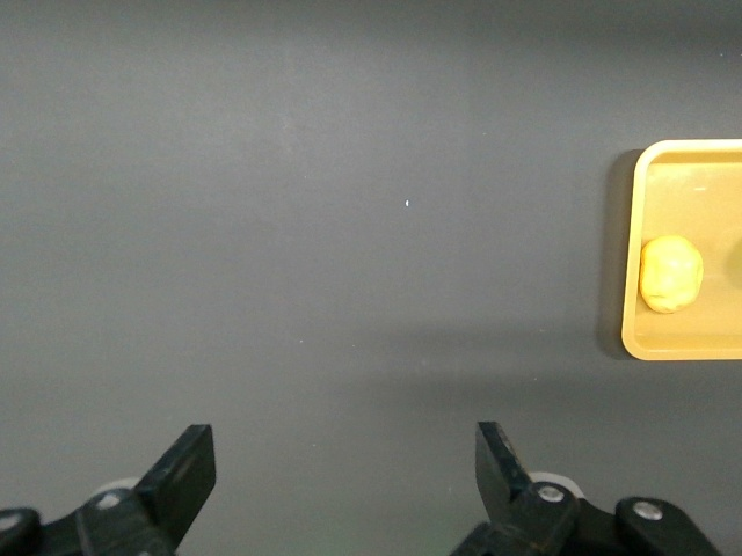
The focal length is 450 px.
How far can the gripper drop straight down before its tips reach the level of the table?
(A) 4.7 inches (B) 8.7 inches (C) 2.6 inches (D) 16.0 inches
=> D
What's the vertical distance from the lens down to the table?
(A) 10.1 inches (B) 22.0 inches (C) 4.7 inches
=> B
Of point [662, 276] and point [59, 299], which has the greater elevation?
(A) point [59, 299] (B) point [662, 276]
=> B
